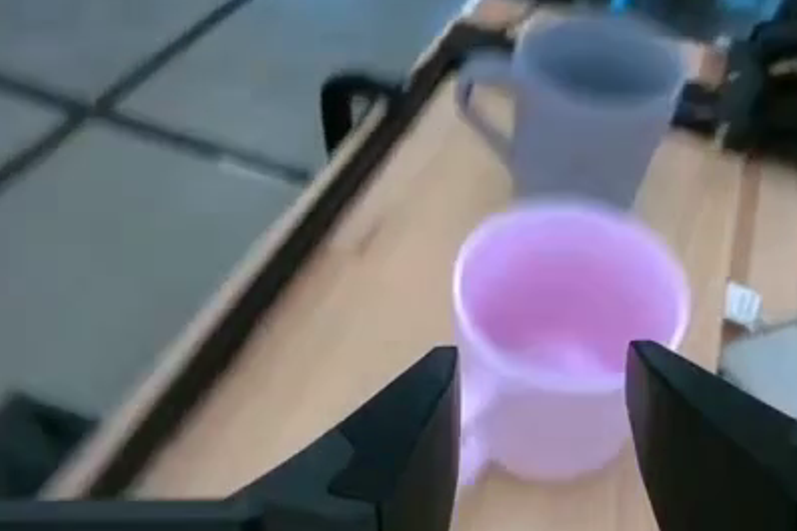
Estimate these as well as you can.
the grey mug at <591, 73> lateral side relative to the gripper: right
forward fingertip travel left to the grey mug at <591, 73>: 11 inches
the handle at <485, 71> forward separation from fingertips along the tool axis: 10 inches
